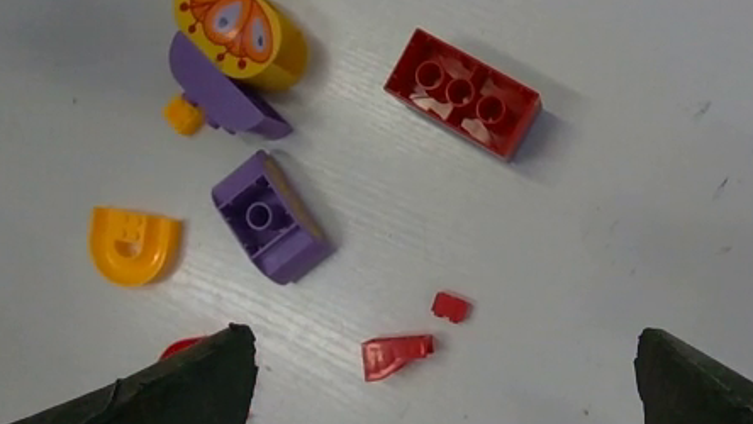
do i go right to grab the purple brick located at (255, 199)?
no
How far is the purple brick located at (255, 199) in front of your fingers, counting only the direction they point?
15.3 centimeters
